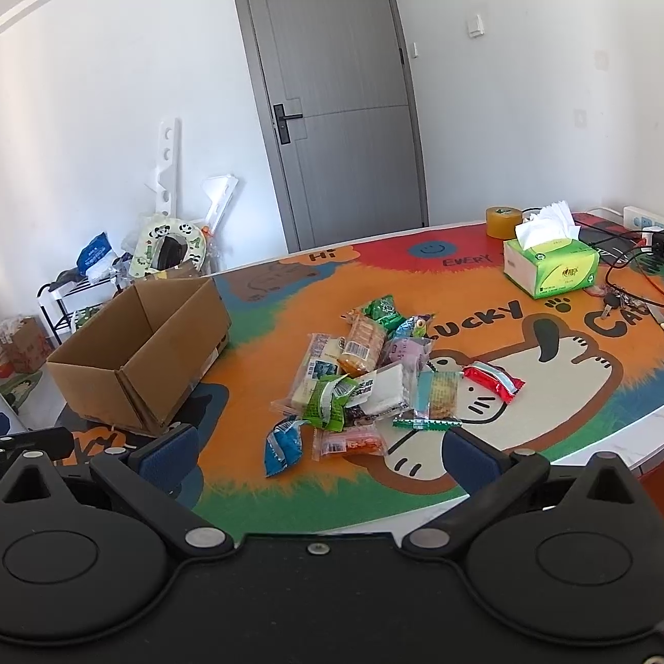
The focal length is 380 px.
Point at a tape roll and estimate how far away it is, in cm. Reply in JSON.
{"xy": [502, 221], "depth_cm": 67.9}
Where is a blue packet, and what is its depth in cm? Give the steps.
Pixel: (282, 450)
Edges: (282, 471), (283, 419)
Apparent size = √((283 - 282)² + (471 - 419)²) = 52 px
Actual size ≈ 4.7 cm
Distance = focal length · actual size / apparent size = 380 · 4.7 / 52 = 34.3 cm
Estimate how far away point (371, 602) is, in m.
0.043
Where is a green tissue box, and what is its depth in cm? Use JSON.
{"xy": [550, 266], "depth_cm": 45.7}
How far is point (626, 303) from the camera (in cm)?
42.9
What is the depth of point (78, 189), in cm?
182.0
